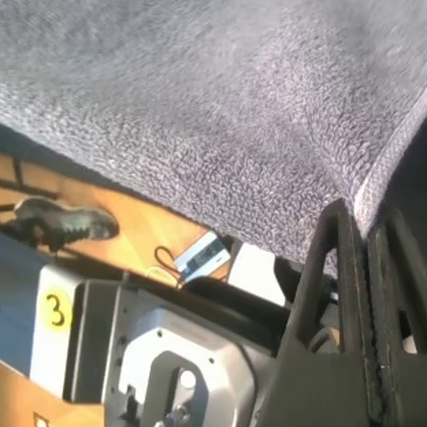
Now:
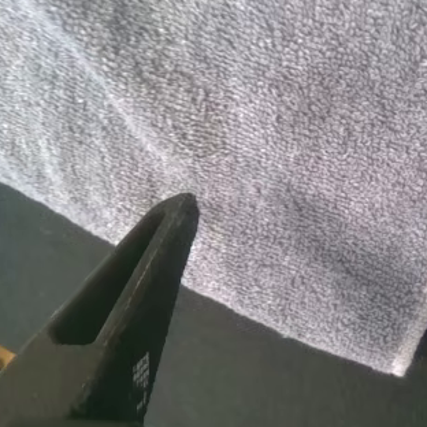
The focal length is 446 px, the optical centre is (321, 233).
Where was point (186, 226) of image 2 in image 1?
on the gripper
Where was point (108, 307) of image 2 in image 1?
on the gripper
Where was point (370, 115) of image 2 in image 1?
out of view
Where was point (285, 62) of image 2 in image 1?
out of view
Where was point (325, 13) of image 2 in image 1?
out of view
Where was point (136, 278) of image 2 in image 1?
on the gripper
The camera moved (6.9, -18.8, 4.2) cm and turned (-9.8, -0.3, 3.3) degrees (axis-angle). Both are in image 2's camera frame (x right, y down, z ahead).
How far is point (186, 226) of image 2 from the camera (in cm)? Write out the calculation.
Match in image 1: it moves with the camera, so can't triangulate
Depth by eye ≈ 11.8 cm
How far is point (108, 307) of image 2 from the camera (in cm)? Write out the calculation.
Match in image 1: it moves with the camera, so can't triangulate
Depth by eye ≈ 8.9 cm
